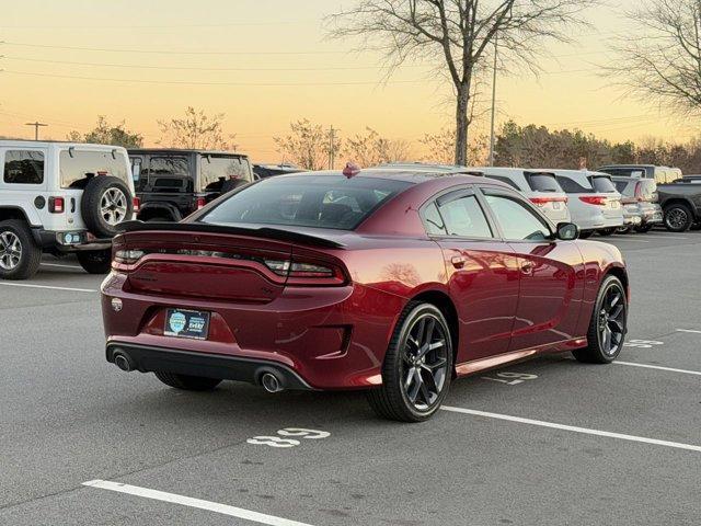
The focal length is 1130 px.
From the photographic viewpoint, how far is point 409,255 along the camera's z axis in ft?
21.5

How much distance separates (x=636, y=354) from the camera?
9.50m

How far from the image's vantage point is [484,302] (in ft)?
23.6

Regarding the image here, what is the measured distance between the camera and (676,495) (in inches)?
207

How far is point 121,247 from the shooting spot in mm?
6766

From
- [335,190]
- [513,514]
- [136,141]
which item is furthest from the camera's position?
[136,141]

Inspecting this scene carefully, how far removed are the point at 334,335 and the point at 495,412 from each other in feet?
4.75

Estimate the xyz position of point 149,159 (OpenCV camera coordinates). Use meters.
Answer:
(-3.35, -1.72, 18.81)

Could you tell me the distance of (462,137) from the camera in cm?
4112

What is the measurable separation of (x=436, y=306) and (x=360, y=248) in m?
0.90

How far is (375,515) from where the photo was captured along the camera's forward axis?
15.8 ft

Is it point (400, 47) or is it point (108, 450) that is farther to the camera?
point (400, 47)

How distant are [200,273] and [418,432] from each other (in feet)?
5.00

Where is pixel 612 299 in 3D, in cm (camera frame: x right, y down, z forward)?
(211, 30, 909)

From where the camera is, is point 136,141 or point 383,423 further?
point 136,141

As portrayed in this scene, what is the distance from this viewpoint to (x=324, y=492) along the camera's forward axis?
5.15 meters

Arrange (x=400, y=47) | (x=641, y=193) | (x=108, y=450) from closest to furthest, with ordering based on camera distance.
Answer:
(x=108, y=450) < (x=641, y=193) < (x=400, y=47)

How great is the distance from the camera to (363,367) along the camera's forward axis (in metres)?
6.22

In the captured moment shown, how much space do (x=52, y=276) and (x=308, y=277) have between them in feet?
35.2

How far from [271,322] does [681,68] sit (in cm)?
5248

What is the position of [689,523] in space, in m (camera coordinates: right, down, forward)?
(1.45, 1.11, 4.83)

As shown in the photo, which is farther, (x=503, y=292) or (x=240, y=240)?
(x=503, y=292)

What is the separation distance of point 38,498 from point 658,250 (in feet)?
70.9
